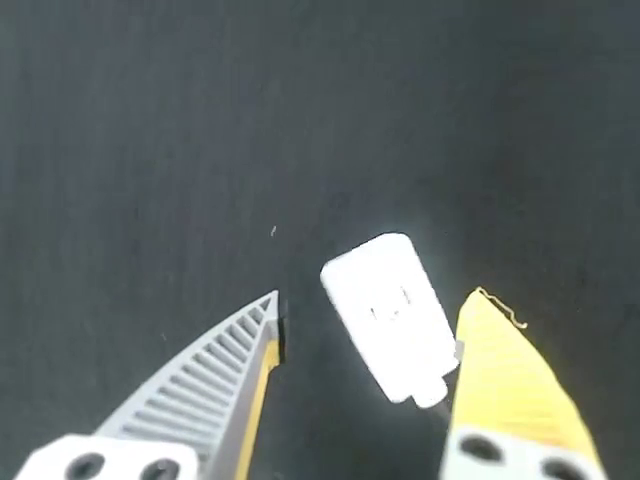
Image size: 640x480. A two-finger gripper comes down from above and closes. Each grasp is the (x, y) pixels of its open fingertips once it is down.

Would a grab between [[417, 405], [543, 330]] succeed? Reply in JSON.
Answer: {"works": false, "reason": "slips"}

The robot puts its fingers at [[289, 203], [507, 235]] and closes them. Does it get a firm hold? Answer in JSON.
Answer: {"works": false, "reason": "slips"}

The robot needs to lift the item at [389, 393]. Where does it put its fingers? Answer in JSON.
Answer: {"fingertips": [[322, 359], [456, 285]]}

